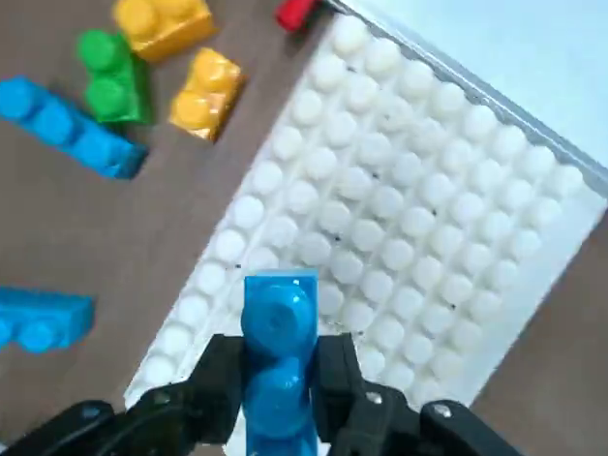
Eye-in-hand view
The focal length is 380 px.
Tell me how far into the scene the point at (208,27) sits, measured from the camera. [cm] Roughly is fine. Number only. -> 30
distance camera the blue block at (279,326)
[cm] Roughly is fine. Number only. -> 13
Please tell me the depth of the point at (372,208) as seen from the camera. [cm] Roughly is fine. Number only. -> 31
